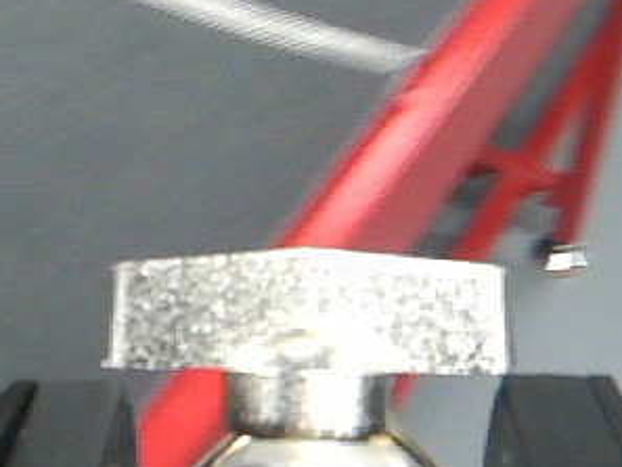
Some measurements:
more distant: pixel 164,231 or the flat metal handle at 308,313: pixel 164,231
depth to pixel 610,329: 2058 mm
pixel 421,338 depth estimate: 117 mm
pixel 63,239 observed depth: 523 mm
farther from lens, pixel 254,3 or pixel 327,338: pixel 254,3
depth of pixel 413,344: 117 mm
